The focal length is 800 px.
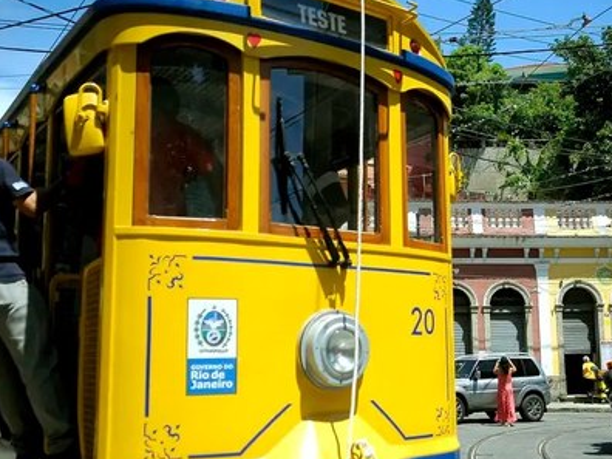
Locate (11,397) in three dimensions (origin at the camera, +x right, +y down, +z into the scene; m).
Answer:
(-1.64, 0.94, 4.56)

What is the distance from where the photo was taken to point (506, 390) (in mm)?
17462

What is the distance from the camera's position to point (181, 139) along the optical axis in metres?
4.07

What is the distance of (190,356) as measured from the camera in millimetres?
3759

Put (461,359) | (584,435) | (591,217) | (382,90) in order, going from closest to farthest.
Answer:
(382,90) < (584,435) < (461,359) < (591,217)

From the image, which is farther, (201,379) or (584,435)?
(584,435)

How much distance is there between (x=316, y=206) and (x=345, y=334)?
0.71 m

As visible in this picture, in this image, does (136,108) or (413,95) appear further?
(413,95)

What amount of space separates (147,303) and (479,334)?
21.9m

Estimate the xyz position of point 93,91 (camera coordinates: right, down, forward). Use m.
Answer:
(-1.03, -0.67, 3.98)

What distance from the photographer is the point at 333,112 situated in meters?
4.49

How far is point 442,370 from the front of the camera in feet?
15.2

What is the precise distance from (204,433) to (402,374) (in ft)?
3.87

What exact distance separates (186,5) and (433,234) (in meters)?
1.97

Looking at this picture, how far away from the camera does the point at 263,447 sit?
12.6ft

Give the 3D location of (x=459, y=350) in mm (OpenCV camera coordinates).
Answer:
(4819, 3779, 24809)

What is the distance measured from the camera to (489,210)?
2533 centimetres

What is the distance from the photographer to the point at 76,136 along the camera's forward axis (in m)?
3.91

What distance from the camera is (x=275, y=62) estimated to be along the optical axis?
423 centimetres

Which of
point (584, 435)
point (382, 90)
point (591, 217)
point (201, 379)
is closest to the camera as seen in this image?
point (201, 379)

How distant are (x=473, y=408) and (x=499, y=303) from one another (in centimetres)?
691

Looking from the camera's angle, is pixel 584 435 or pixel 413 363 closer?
pixel 413 363

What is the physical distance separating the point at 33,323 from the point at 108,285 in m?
0.77
